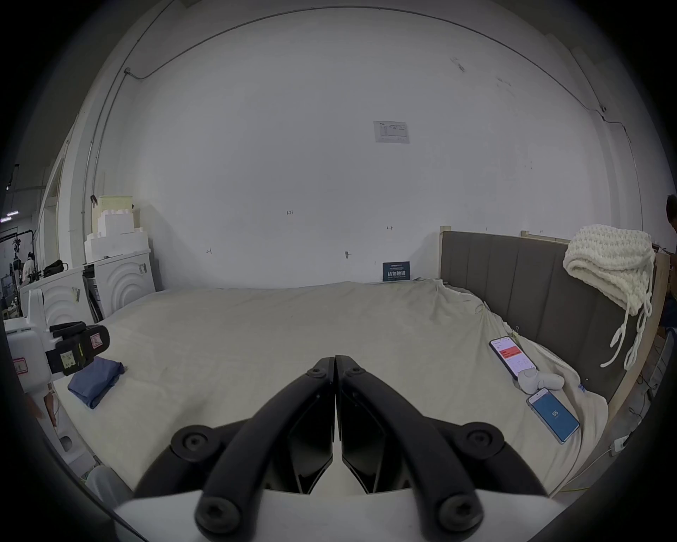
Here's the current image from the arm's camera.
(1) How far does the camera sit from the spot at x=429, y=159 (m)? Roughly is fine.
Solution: 1.09m.
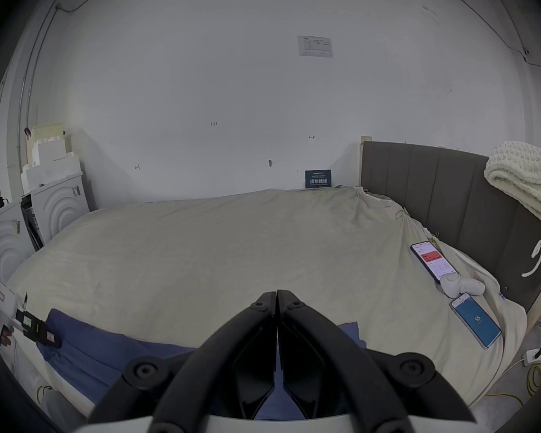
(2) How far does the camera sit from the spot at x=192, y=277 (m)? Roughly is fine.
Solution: 0.45m.
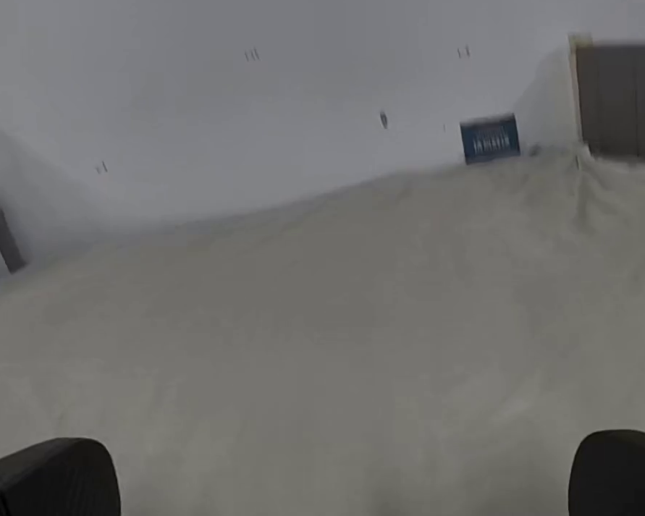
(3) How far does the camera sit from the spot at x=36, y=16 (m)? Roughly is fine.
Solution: 1.09m.
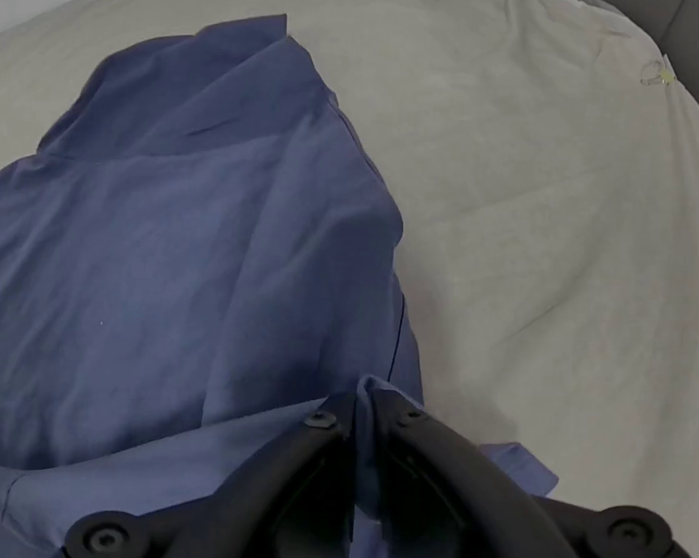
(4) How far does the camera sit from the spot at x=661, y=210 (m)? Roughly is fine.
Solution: 0.19m.
